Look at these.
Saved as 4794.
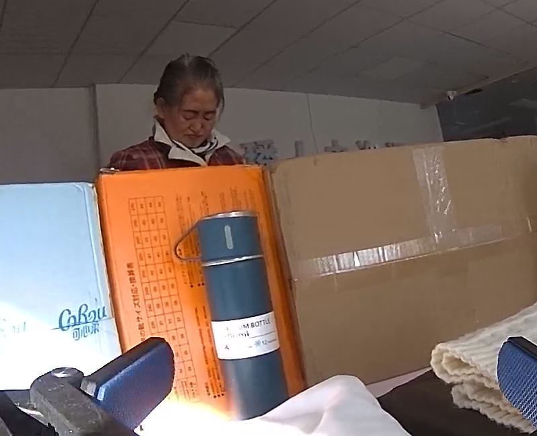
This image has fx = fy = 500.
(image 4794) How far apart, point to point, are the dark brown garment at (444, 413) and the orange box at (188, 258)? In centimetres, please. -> I'd say 30.4 centimetres.
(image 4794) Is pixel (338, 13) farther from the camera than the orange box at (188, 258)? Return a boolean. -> True
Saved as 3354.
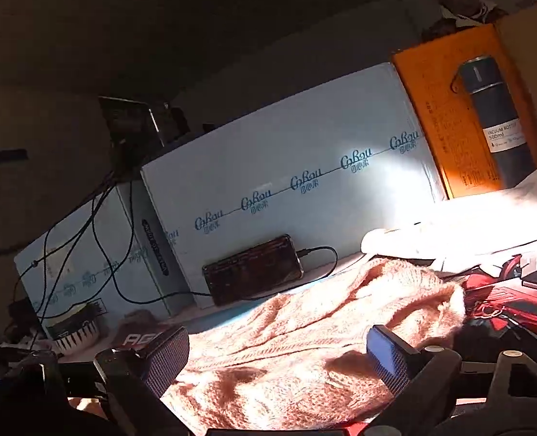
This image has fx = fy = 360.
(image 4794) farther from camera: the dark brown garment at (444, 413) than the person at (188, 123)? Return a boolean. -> False
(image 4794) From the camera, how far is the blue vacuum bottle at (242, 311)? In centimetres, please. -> I'd say 48.1 centimetres.
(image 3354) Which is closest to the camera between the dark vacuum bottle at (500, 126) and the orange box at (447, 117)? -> The dark vacuum bottle is closer to the camera.
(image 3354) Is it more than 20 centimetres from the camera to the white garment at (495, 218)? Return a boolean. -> True
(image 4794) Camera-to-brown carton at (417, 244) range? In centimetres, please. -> Roughly 58.4 centimetres.
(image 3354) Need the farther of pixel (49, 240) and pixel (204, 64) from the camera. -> My answer is pixel (204, 64).
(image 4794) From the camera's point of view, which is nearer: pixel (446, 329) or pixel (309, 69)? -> Pixel (446, 329) sits closer.
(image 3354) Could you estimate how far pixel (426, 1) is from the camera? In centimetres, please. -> Looks like 320.7 centimetres.
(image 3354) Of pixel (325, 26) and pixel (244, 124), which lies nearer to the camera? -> The nearer one is pixel (244, 124).
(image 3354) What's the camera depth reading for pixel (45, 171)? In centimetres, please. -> That's 240.1 centimetres.
